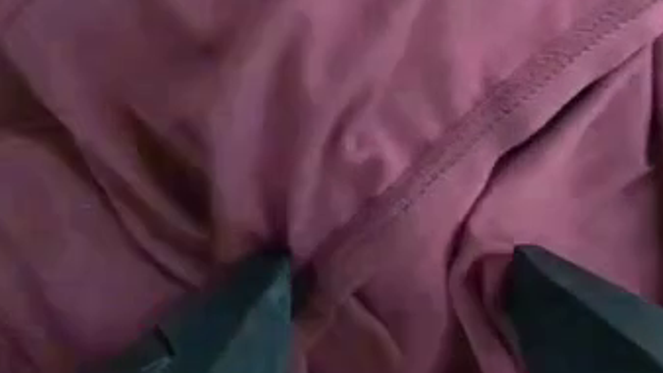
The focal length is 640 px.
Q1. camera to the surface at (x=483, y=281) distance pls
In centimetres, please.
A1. I'd estimate 10.1cm.

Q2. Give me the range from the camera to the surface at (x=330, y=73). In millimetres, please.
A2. Depth: 86mm.

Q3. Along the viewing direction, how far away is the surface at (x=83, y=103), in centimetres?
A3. Roughly 8.8cm from the viewpoint.

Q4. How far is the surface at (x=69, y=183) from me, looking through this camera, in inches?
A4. 3.7in.

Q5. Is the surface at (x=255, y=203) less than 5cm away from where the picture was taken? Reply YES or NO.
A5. NO

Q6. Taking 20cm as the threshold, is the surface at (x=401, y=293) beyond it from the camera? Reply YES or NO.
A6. NO

